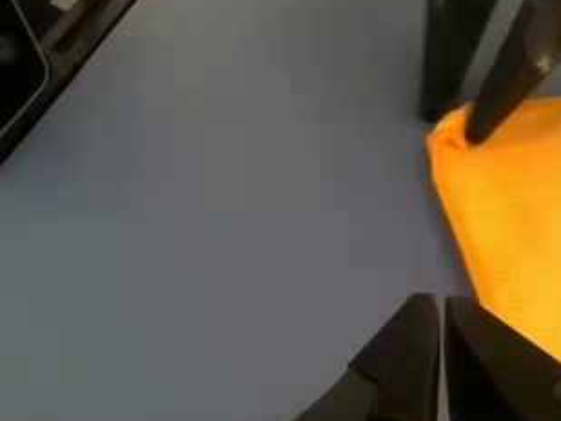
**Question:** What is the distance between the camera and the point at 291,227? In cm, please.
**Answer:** Approx. 20.1cm

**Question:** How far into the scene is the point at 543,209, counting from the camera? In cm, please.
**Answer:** Approx. 20.6cm

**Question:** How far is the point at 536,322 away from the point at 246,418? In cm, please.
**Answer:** Approx. 9.6cm

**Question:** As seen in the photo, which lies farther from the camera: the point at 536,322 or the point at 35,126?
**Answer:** The point at 35,126

